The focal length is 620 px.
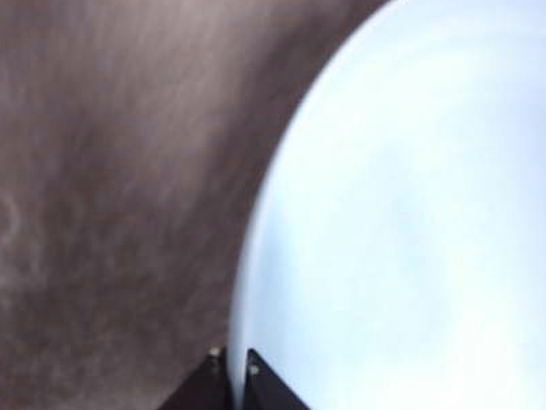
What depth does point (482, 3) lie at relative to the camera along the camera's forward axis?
0.556ft

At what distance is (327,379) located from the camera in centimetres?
15.3

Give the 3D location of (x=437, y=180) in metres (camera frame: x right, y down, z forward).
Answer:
(0.046, -0.007, 0.176)

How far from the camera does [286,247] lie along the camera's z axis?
5.88 inches

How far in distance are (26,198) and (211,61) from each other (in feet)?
0.199

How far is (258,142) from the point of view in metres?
0.169

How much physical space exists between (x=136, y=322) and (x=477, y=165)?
10.5 centimetres

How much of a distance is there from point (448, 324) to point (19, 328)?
0.113m

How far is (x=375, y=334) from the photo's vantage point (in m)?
0.162

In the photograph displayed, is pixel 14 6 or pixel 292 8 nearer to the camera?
pixel 14 6

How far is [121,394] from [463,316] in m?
0.095

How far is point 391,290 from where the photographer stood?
0.545 ft

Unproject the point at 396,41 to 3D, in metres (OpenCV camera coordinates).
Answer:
(0.031, -0.041, 0.162)

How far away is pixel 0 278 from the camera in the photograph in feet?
0.473

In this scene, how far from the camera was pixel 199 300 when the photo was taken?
0.519 ft

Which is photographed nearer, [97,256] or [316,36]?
[97,256]

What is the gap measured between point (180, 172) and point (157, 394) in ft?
0.188

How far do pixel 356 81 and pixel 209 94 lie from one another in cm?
3.9

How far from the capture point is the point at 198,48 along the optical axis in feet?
0.553

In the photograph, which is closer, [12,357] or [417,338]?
[12,357]

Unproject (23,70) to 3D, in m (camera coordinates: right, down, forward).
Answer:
(-0.062, -0.034, 0.154)
